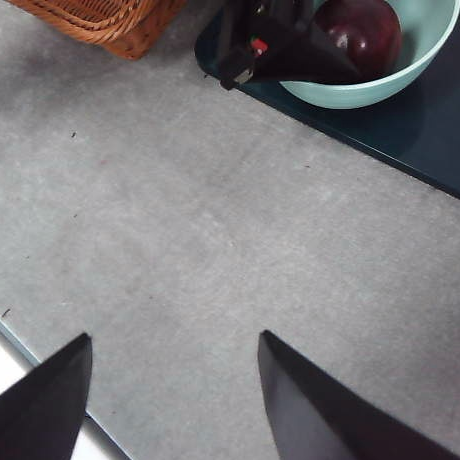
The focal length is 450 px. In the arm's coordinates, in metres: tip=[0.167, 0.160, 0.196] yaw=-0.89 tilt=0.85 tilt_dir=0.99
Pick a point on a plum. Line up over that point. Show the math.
Plum: at (359, 31)
Spot straight below the gripper: (266, 400)
Error right in the picture ≈ 0.081 m
Error up in the picture ≈ 0.201 m
Picture right, in the arm's axes = (cos(yaw), sin(yaw)) = (cos(-0.89), sin(-0.89)) = (0.629, -0.777)
Picture up, in the arm's axes = (-sin(yaw), cos(yaw)) = (0.777, 0.629)
Move = error right × picture right + error up × picture up = 0.081 × (0.629, -0.777) + 0.201 × (0.777, 0.629) = (0.207, 0.063) m
Goal = tip + move = (0.167, 0.160) + (0.207, 0.063) = (0.374, 0.223) m
Length of the move = √(0.207² + 0.063²) = 0.216 m
Lined up to begin with (within 0.02 m)? 0.216 ≥ 0.02, so no
